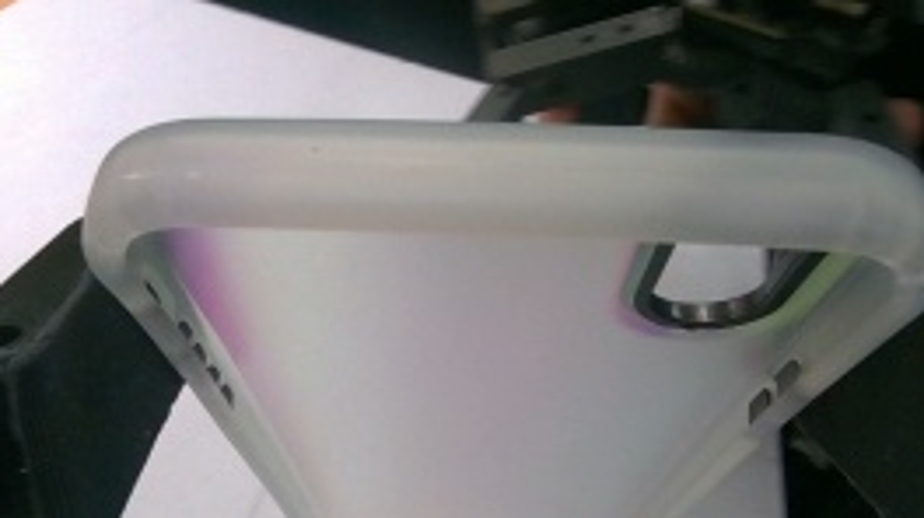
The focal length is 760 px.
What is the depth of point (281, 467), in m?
0.122
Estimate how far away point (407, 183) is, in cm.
6.1
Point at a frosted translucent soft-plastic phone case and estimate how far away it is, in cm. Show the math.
Location: (372, 271)
Opposite edges: (157, 342), (864, 354)
Apparent size = sqrt((864 - 157)^2 + (354 - 342)^2) = 707 px
Real size: about 7.4 cm
Depth = focal length * real size / apparent size = 760 * 7.4 / 707 = 8.0 cm
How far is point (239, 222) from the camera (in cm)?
6.4
